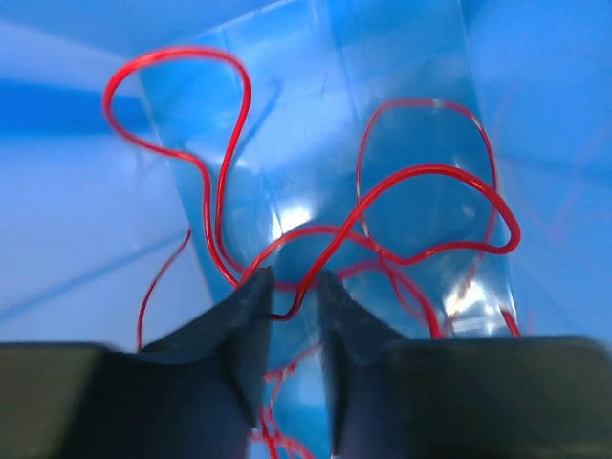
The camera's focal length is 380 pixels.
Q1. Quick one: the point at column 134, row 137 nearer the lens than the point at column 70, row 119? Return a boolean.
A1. false

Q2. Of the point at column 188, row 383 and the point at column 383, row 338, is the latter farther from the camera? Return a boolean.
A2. true

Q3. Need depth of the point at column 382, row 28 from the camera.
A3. 129 millimeters

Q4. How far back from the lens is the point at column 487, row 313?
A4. 149 millimeters

